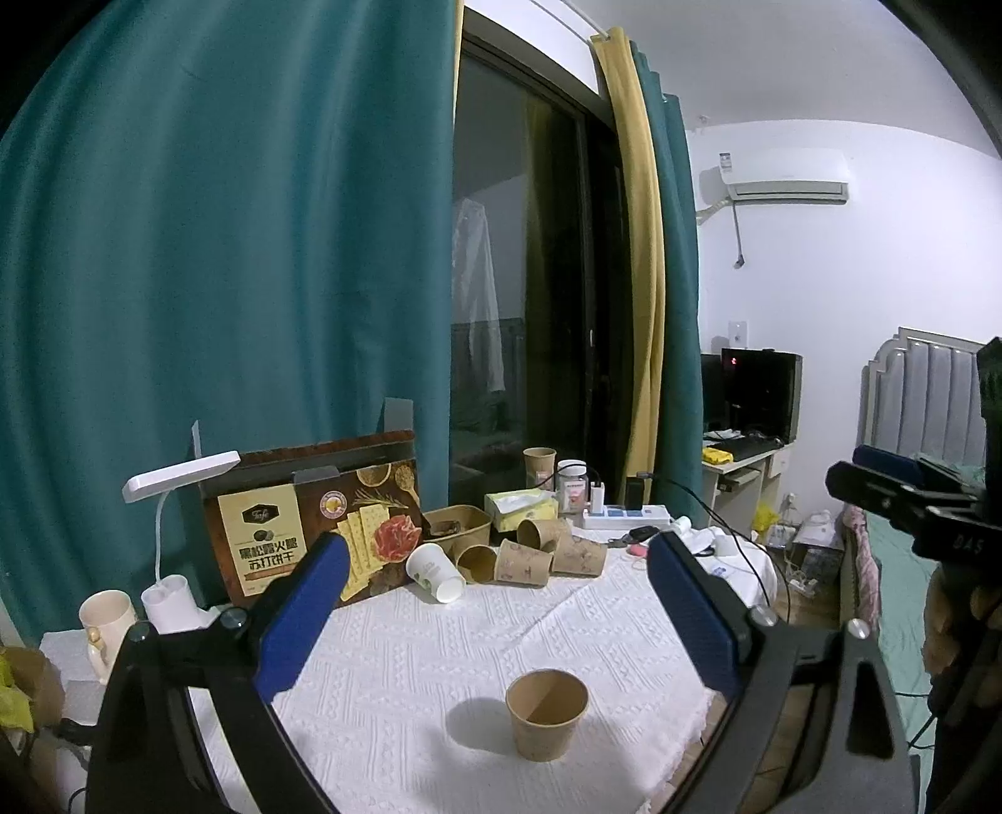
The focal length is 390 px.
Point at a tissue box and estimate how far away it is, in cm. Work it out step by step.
Location: (520, 504)
Opposite edges: (489, 514), (558, 506)
Size in the image = sqrt((558 - 489)^2 + (514 - 506)^2) = 69 px
Real size ≈ 14.0 cm
Distance = focal length * real size / size in the image = 390 * 14.0 / 69 = 79.1 cm
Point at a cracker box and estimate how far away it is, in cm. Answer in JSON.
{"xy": [314, 520], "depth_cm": 48.9}
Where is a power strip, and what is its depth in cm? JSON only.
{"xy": [627, 517], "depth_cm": 78.5}
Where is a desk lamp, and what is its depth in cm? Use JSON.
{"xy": [182, 476], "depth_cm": 29.1}
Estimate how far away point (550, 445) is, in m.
1.507
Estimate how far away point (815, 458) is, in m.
1.658
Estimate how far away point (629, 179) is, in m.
1.083
